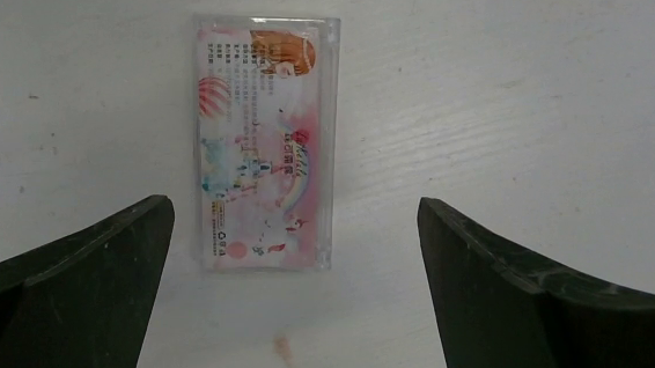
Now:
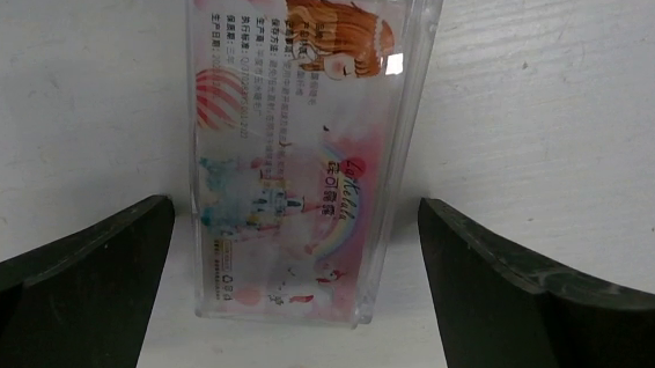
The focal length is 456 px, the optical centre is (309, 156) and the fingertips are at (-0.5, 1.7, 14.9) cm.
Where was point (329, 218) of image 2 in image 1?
[289, 176]
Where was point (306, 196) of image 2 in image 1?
[272, 160]
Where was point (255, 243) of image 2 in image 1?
[240, 202]
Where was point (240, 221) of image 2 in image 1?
[229, 185]
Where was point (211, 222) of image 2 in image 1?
[209, 188]
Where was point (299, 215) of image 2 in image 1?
[269, 176]
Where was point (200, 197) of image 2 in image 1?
[201, 168]
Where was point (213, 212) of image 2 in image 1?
[210, 179]
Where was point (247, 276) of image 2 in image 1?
[235, 231]
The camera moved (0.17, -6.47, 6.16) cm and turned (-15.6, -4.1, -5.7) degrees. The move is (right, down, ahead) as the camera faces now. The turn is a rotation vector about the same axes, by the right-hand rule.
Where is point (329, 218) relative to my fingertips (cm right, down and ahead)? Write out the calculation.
Same point in image 1: (289, 176)
Lens distortion: small
Corrected for the turn = (289, 176) rotated by (15.6, 4.1, 5.7) degrees = (326, 50)
Parallax in y = 50 - 218 = -168 px
Pixels from centre = 50 - 156 = -106 px
Depth = (focal length × move down - pixels from centre × move ahead) / parallax = (456 × (-6.47) - (-106) × 6.16) / (-168) = (-2950.32 - (-652.96)) / (-168) = -2297.36 / (-168) = 13.7 cm
Right of the camera = (x - centre x) × depth / focal length = (329 - 309) × 13.7 / 456 = 0.6 cm
Down from the camera = (y - centre y) × depth / focal length = (218 - 156) × 13.7 / 456 = 1.9 cm
From the fingertips = (right, down, depth) - fingertips = (0.6, 1.9, 13.7) - (-0.5, 1.7, 14.9) = (1.1, 0.2, -1.2) cm
Would closing now pinch that exact spot? yes
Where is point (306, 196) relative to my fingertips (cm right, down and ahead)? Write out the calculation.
Same point in image 1: (272, 160)
Lens distortion: small
Corrected for the turn = (272, 160) rotated by (15.6, 4.1, 5.7) degrees = (310, 31)
Parallax in y = 31 - 196 = -165 px
Pixels from centre = 31 - 156 = -125 px
Depth = (focal length × move down - pixels from centre × move ahead) / parallax = (456 × (-6.47) - (-125) × 6.16) / (-165) = (-2950.32 - (-770)) / (-165) = -2180.32 / (-165) = 13.2 cm
Right of the camera = (x - centre x) × depth / focal length = (306 - 309) × 13.2 / 456 = -0.1 cm
Down from the camera = (y - centre y) × depth / focal length = (196 - 156) × 13.2 / 456 = 1.2 cm
From the fingertips = (right, down, depth) - fingertips = (-0.1, 1.2, 13.2) - (-0.5, 1.7, 14.9) = (0.4, -0.5, -1.7) cm
Would closing now pinch that exact spot? maybe
